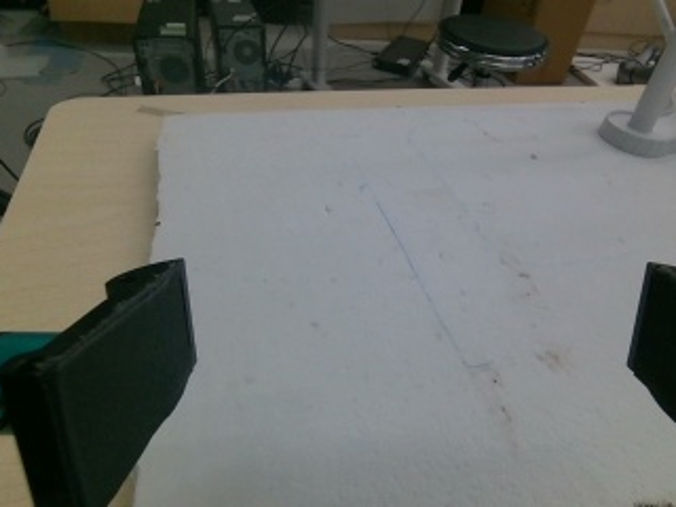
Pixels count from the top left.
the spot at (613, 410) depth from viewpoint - 0.191 m.
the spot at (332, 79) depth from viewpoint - 2.043 m.
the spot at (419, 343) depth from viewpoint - 0.212 m.
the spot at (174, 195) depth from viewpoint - 0.282 m.
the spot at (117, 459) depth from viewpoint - 0.066 m.
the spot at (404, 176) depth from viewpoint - 0.315 m.
